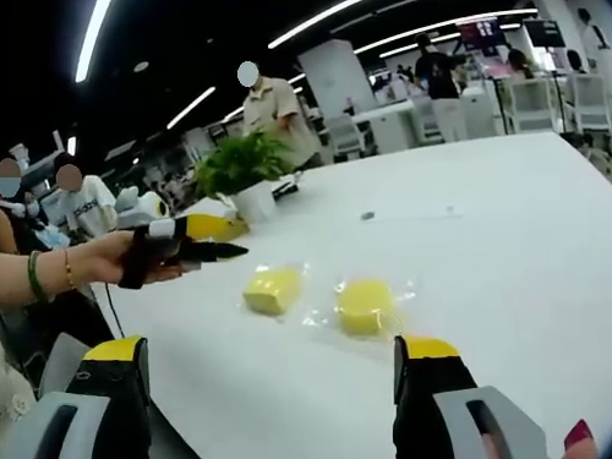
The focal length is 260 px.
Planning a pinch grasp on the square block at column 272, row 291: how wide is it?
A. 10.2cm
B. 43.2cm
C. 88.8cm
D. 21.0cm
A.

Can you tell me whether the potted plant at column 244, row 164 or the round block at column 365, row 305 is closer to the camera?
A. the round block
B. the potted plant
A.

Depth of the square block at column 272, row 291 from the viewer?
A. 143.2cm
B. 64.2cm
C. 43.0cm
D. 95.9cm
C.

